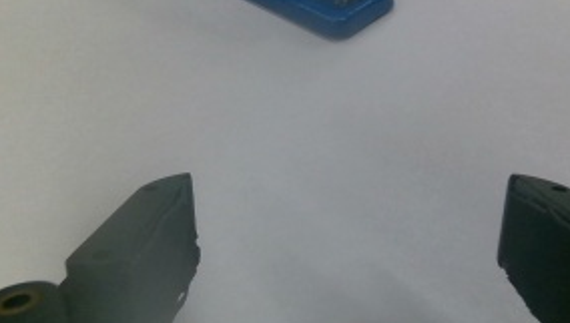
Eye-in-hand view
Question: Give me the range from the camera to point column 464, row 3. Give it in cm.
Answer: 23.5

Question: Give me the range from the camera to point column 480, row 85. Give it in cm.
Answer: 19.2

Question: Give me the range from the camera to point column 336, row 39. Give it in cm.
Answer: 22.1

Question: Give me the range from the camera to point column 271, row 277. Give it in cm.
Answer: 14.1

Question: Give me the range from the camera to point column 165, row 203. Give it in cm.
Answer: 8.4

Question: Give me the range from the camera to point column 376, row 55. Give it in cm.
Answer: 21.1

